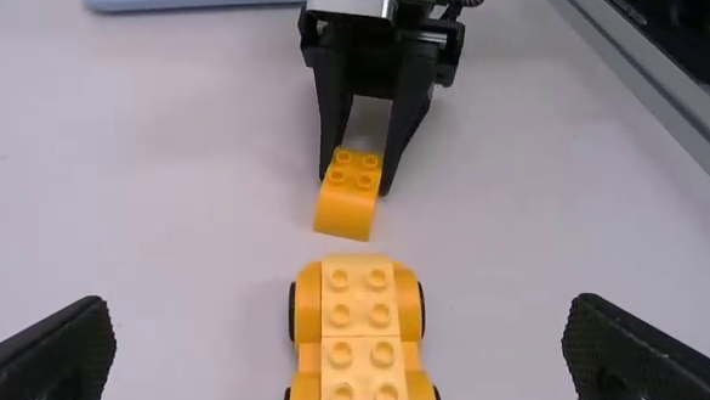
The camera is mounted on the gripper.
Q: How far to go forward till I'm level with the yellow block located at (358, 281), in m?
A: approximately 0.089 meters
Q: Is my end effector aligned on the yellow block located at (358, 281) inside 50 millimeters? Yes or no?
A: no
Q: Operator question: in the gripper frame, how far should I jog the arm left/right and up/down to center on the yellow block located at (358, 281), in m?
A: 0.007 meters right, 0.069 meters down
